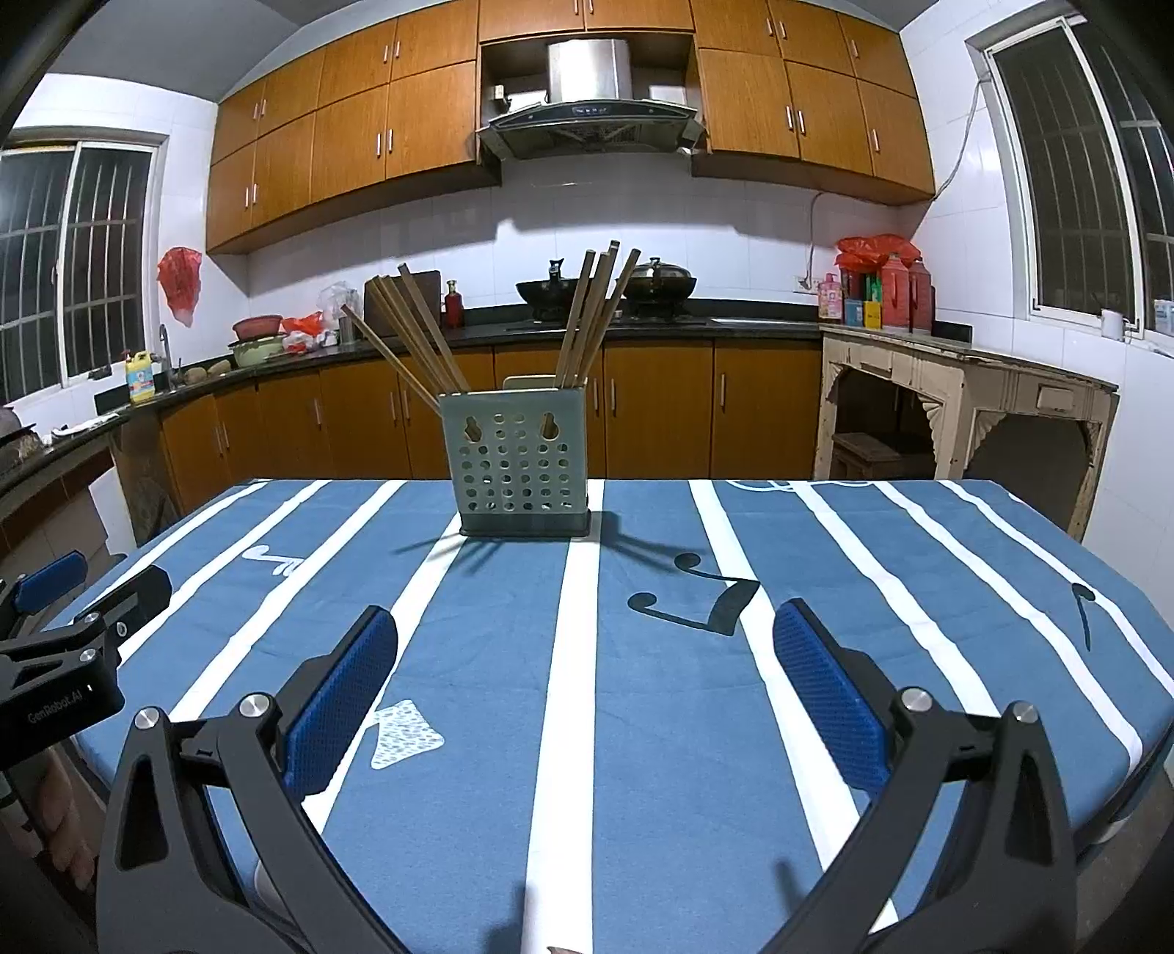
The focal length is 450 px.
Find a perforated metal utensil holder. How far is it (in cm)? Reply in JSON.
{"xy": [519, 481], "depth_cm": 41.9}
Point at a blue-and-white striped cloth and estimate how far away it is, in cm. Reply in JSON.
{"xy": [577, 770], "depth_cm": 19.7}
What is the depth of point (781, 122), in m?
1.29
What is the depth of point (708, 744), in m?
0.21
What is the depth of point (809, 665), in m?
0.09
